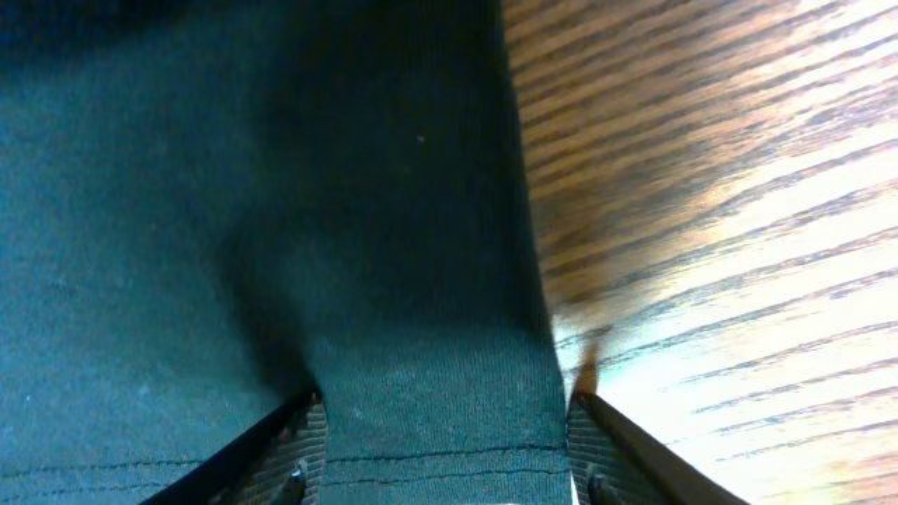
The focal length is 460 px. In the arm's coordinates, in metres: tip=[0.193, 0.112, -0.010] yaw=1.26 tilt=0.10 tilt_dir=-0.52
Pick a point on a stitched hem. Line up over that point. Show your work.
Stitched hem: at (435, 467)
Going straight down, the gripper lands at: (443, 417)
Error right in the picture ~ -0.001 m
Error up in the picture ~ -0.009 m
Picture right, in the arm's axes = (cos(yaw), sin(yaw)) = (cos(1.26), sin(1.26)) = (0.306, 0.952)
Picture up, in the arm's axes = (-sin(yaw), cos(yaw)) = (-0.952, 0.306)
Move = error right * picture right + error up * picture up = -0.001 * (0.306, 0.952) + (-0.009) * (-0.952, 0.306) = (0.008, -0.004) m
Target = tip + move = (0.193, 0.112) + (0.008, -0.004) = (0.201, 0.108) m
Distance to move = sqrt(0.008**2 + (-0.004)**2) = 0.009 m
Lined up before moving (within 0.02 m)? 0.009 < 0.02, so yes
